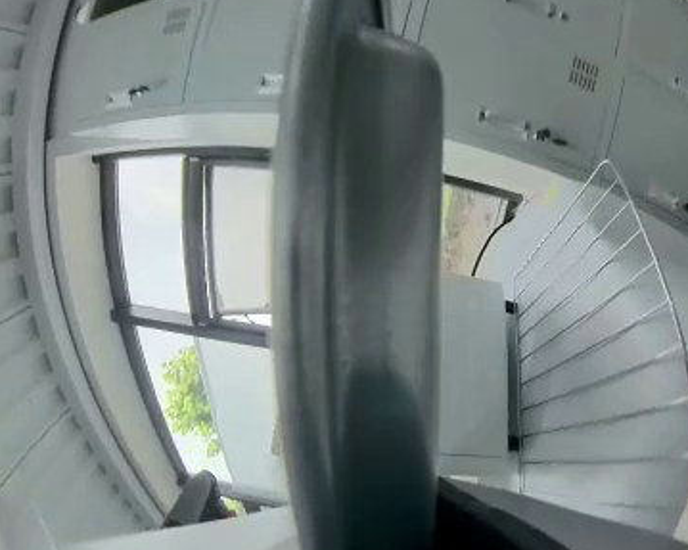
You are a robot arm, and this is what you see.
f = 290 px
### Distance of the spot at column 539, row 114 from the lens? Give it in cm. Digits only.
47.8

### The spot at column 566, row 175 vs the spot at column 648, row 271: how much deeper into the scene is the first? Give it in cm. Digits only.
34.4

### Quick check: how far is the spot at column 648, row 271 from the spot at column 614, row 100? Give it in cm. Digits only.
56.8

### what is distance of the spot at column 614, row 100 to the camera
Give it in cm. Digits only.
42.2

